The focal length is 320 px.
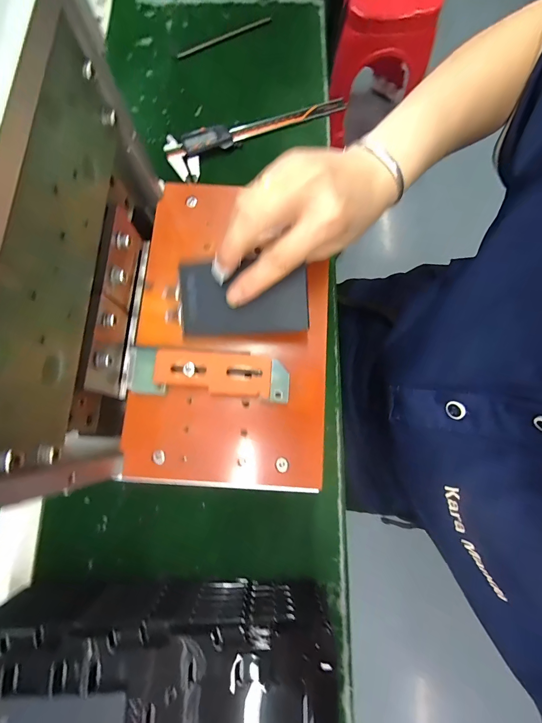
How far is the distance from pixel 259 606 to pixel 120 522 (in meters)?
0.154

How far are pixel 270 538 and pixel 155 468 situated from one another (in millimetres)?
185

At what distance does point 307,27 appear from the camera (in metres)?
0.435

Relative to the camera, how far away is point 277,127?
39.9 centimetres

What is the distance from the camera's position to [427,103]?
0.797 feet

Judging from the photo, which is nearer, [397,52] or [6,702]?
[6,702]

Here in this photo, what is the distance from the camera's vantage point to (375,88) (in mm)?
1250

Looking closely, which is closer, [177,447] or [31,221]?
[31,221]

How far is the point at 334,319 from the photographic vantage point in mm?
355

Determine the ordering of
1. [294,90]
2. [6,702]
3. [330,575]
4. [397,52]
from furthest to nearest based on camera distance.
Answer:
[397,52] > [294,90] > [330,575] > [6,702]

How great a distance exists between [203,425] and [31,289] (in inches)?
5.15

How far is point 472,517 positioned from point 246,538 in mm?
225

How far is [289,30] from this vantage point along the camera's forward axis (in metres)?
0.433

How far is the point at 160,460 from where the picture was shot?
0.717 ft

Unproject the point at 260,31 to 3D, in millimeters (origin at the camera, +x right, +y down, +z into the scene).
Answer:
(-14, -445, 433)

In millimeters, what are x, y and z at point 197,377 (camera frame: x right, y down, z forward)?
(-51, 11, 219)

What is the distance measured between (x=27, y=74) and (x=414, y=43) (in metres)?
1.235

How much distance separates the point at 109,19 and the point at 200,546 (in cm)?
67.5

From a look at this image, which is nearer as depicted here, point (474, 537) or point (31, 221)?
point (31, 221)

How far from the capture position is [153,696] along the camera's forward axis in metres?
0.229

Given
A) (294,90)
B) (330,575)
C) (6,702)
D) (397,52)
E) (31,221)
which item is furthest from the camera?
(397,52)

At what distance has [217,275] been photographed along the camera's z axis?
21.6 centimetres

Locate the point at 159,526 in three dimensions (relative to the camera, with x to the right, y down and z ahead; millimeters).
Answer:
(-112, 166, 322)
